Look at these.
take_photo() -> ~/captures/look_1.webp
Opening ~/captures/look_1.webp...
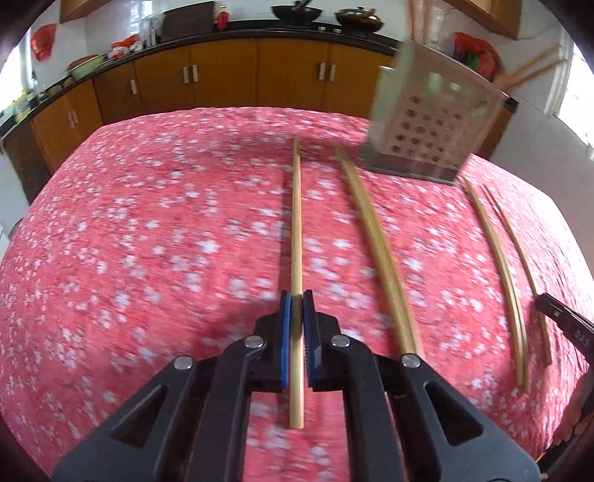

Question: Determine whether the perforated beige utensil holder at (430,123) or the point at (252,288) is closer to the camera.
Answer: the point at (252,288)

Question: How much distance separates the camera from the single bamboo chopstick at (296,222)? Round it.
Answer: roughly 0.16 m

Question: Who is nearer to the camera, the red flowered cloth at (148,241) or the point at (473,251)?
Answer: the red flowered cloth at (148,241)

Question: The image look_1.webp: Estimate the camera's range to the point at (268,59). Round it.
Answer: roughly 0.92 m

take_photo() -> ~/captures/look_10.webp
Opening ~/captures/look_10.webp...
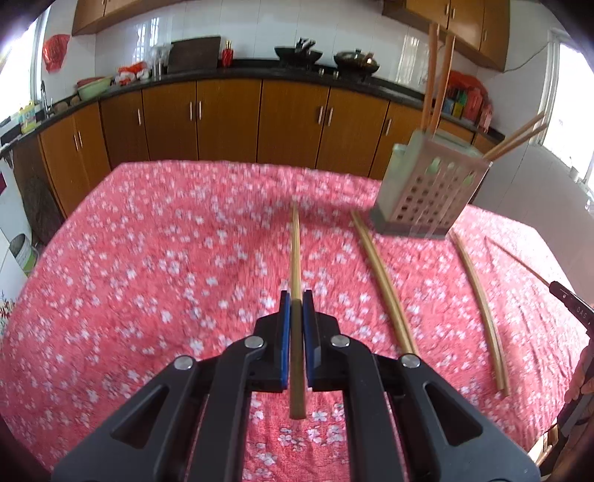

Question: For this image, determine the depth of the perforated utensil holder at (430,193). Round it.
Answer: roughly 0.24 m

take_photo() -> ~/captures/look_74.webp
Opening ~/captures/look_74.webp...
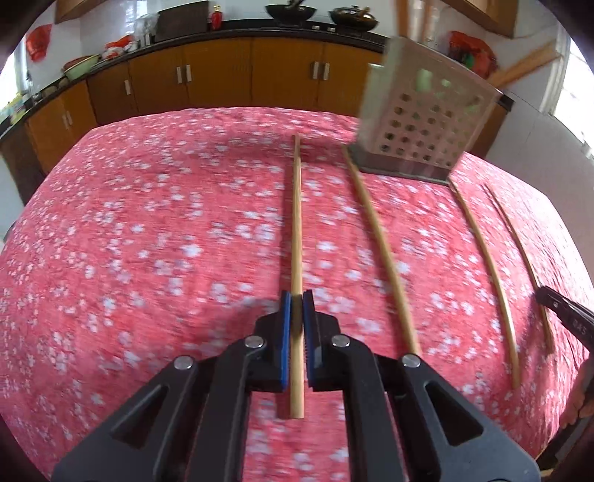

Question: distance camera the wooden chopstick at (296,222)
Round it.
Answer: roughly 0.16 m

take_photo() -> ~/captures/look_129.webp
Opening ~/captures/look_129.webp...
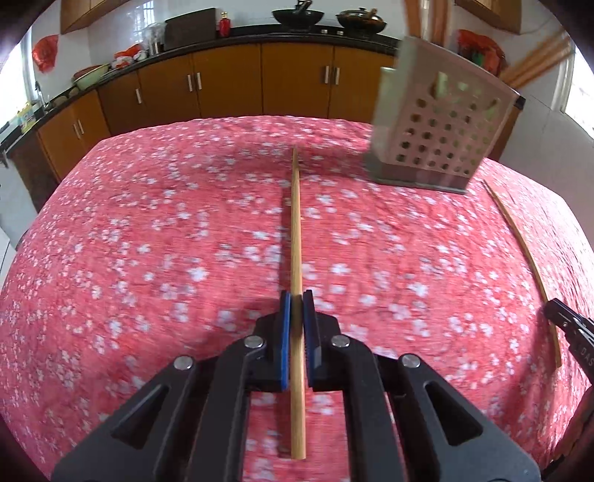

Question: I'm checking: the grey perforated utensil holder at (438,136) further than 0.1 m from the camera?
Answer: yes

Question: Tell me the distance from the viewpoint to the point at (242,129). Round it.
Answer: roughly 0.27 m

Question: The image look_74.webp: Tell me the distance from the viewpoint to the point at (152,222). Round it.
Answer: roughly 0.15 m

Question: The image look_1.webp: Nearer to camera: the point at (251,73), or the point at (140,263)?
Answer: the point at (140,263)

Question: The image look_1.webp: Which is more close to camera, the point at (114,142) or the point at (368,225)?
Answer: the point at (368,225)

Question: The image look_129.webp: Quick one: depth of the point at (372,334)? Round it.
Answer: roughly 0.12 m

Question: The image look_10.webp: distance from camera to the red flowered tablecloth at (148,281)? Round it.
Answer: roughly 0.19 m

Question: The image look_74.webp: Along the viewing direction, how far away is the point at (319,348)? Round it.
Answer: roughly 0.08 m

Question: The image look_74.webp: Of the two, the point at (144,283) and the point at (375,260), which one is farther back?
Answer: the point at (375,260)

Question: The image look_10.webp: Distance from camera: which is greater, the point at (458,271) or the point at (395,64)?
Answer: the point at (395,64)

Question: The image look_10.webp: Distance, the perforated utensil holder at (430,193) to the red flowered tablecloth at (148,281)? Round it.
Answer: roughly 0.33 m

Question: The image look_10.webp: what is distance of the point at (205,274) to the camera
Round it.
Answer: roughly 0.21 m

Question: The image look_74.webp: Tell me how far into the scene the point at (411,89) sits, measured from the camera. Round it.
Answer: roughly 0.14 m

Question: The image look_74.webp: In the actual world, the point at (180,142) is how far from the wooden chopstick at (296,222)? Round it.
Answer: roughly 0.18 m

